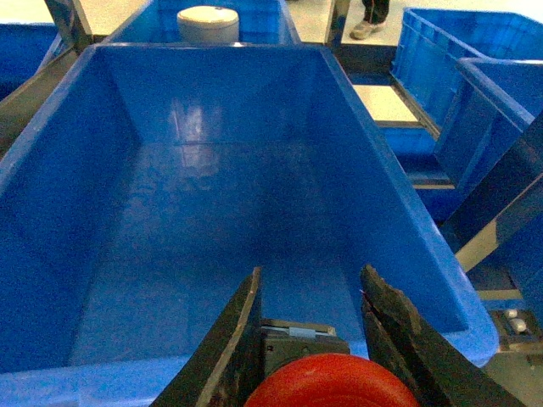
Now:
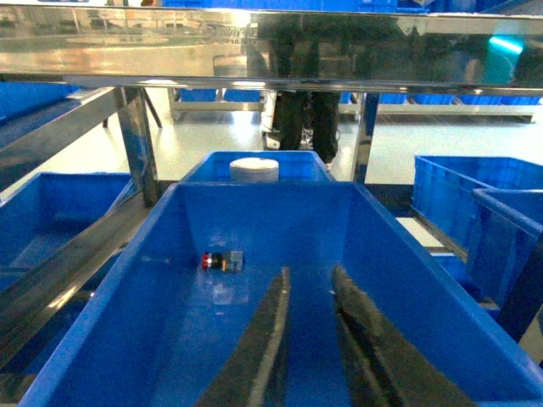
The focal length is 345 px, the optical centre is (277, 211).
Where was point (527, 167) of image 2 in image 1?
[530, 27]
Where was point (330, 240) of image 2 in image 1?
[290, 117]
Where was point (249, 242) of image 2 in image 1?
[197, 118]
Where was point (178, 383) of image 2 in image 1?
[117, 278]
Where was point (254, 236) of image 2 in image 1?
[202, 113]
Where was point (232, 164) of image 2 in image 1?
[179, 16]
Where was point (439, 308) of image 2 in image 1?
[389, 214]
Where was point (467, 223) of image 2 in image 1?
[446, 97]
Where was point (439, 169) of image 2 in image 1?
[429, 28]
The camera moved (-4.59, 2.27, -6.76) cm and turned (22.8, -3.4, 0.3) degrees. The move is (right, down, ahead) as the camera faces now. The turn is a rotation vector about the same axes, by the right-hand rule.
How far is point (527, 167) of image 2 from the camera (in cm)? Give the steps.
In image 1: (530, 27)
Lens distortion: small
Without the rotation = (530, 27) rotated by (-22.8, 3.4, -0.3) degrees = (530, 174)
Parallax in y = 174 - 167 = 7 px, too small to triangulate
Depth ≈ 101.2 cm
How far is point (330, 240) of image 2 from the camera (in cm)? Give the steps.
In image 1: (290, 117)
Lens distortion: small
Without the rotation = (290, 117) rotated by (-22.8, 3.4, -0.3) degrees = (310, 257)
Parallax in x = 310 - 330 = -20 px
Pixels from centre = 310 - 277 = 33 px
Depth = (focal length × move right - pixels from centre × move ahead) / parallax = (345 × (-4.59) - 33 × (-6.76)) / (-20) = (-1583.55 - (-223.08)) / (-20) = -1360.47 / (-20) = 68.0 cm
